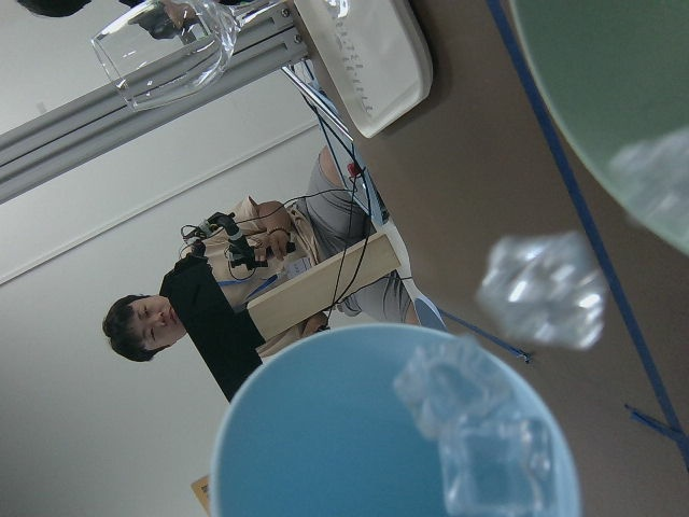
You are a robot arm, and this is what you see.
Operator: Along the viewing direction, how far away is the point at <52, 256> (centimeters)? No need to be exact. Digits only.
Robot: 236
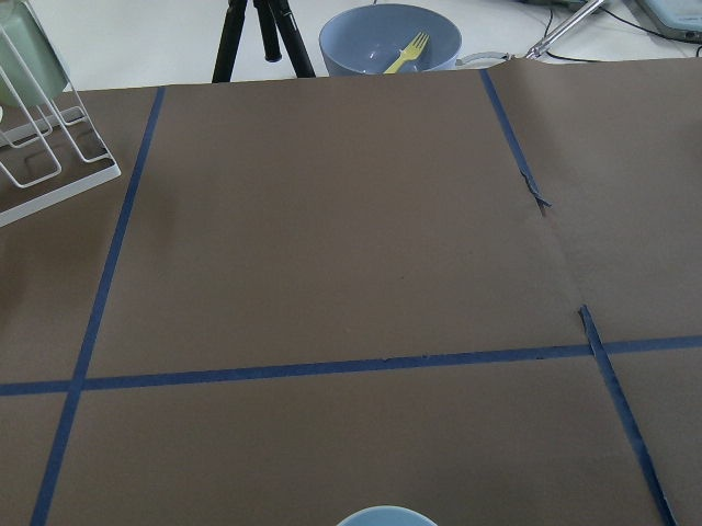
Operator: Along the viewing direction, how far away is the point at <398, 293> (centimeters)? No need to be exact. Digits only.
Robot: 43
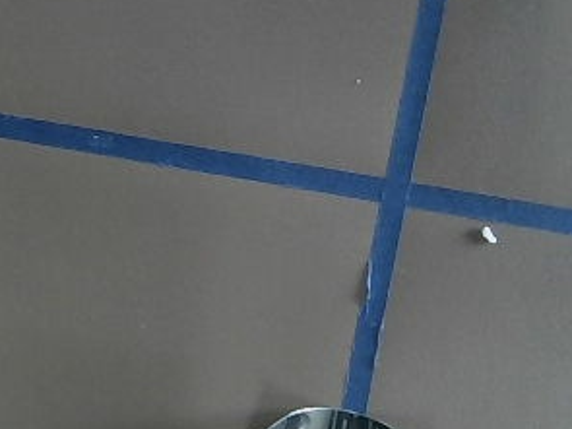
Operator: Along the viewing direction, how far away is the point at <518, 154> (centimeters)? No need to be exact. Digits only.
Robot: 37
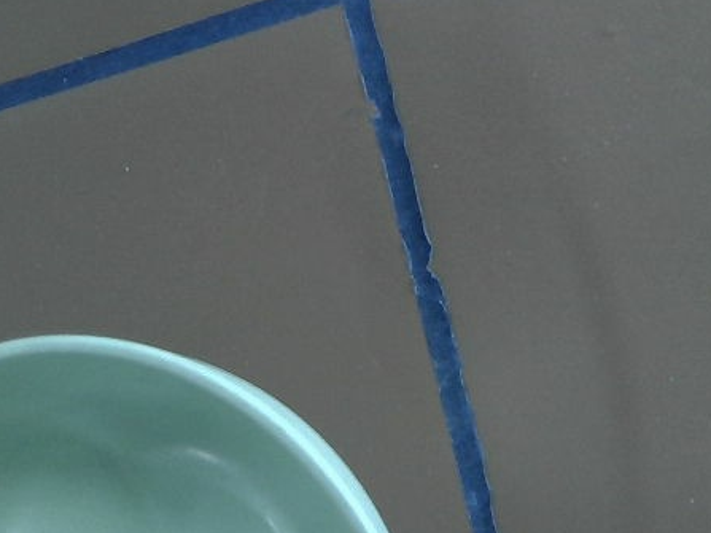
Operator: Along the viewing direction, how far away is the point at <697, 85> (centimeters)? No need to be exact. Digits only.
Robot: 24
